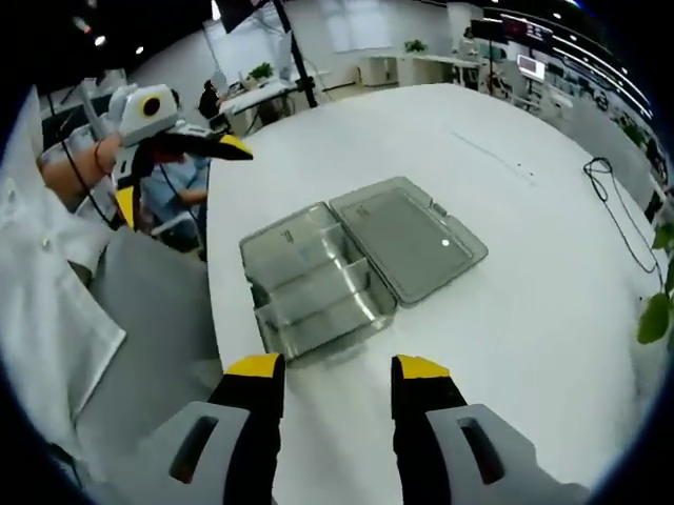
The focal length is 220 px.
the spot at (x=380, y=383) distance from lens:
0.174 metres
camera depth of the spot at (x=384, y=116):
0.525 metres
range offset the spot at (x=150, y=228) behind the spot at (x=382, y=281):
0.584 metres
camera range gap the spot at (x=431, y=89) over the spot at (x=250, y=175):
0.250 metres
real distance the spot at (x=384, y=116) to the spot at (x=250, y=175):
0.398 metres
